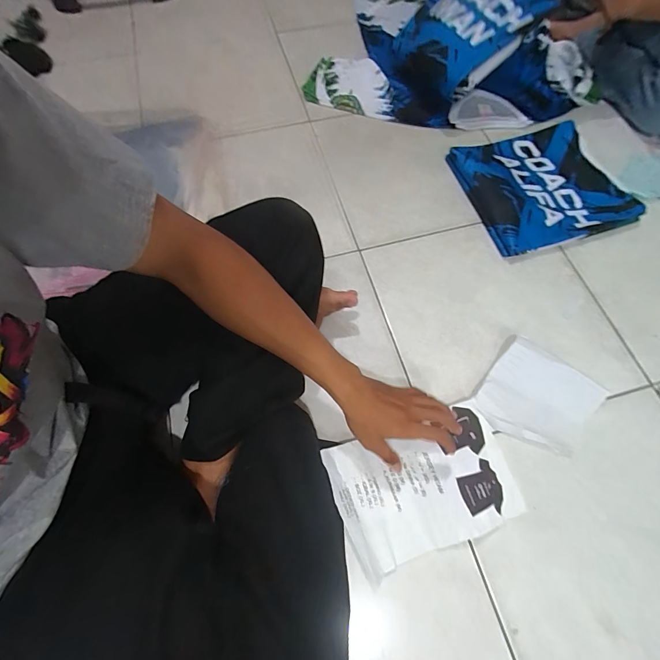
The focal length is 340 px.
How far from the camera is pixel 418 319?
63.4 centimetres

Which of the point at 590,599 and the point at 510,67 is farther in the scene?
the point at 510,67

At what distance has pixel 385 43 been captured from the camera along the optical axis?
95.1 centimetres

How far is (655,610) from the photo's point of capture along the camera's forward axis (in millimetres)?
458

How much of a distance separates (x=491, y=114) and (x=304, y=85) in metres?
0.481

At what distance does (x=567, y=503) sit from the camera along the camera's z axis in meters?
0.510

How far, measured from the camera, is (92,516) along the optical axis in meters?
0.335

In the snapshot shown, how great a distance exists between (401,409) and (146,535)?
1.025 feet

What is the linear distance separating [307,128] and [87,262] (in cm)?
73.5

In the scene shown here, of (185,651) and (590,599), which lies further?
(590,599)

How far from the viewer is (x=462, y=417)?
21.48 inches

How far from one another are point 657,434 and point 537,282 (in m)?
0.309

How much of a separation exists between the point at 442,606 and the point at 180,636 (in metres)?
0.342

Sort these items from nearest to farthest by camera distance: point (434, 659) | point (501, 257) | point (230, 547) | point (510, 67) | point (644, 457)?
point (230, 547) → point (434, 659) → point (644, 457) → point (501, 257) → point (510, 67)

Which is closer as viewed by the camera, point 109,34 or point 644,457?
point 644,457

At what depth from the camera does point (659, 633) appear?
44.8 centimetres

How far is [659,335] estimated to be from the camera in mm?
623

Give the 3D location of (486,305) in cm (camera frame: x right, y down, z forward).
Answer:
(29.3, -4.6, 64.4)

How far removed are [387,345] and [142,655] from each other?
482 mm

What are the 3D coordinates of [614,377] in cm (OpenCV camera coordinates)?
(48.7, 8.1, 58.7)

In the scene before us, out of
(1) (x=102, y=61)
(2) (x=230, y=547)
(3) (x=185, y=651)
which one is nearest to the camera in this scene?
(3) (x=185, y=651)

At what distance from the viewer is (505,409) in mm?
556

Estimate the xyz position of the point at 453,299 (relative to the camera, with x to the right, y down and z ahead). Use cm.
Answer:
(23.4, -5.7, 64.9)
